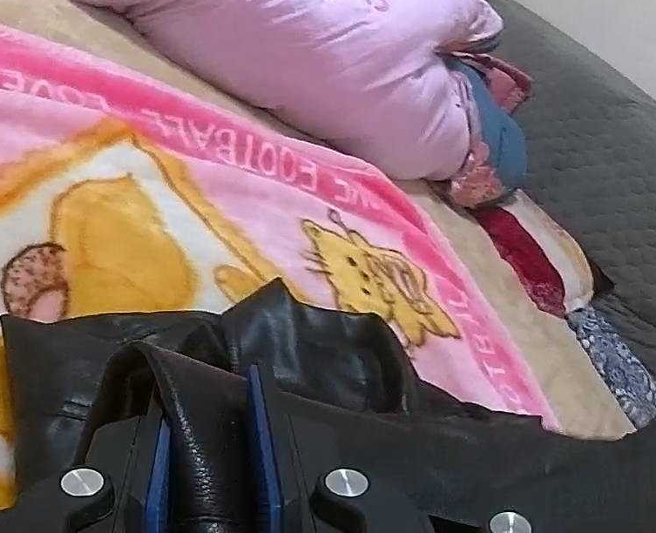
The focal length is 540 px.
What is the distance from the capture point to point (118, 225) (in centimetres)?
38.7

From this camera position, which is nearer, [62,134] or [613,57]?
[62,134]

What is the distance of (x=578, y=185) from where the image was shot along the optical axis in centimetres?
141.3

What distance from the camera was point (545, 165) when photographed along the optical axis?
1.490 metres

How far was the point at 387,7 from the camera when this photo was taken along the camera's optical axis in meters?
0.817

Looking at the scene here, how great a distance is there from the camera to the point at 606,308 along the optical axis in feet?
4.131

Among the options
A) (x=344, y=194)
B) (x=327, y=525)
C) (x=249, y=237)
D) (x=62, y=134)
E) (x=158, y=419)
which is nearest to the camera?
(x=327, y=525)

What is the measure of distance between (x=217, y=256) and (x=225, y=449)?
355mm

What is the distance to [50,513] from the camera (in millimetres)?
65

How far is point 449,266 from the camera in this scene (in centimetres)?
79.0

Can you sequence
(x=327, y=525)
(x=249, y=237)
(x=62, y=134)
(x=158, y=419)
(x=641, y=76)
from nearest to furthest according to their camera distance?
(x=327, y=525) < (x=158, y=419) < (x=62, y=134) < (x=249, y=237) < (x=641, y=76)

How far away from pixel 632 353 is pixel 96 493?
4.450 ft

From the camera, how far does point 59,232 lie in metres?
0.337

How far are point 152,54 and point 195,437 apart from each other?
819 mm

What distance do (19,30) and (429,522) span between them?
71.1 centimetres

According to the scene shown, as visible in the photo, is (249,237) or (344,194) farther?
(344,194)

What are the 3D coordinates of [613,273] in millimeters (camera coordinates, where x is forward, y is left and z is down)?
(1281, -766, 24)

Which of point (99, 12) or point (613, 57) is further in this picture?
point (613, 57)

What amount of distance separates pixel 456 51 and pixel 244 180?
82.9 cm

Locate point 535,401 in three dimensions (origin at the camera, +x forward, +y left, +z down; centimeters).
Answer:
(65.3, -27.8, 17.3)

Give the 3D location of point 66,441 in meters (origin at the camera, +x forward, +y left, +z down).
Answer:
(0.198, 0.107, 0.076)

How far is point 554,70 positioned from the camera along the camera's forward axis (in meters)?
1.537

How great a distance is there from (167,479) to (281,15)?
772 millimetres
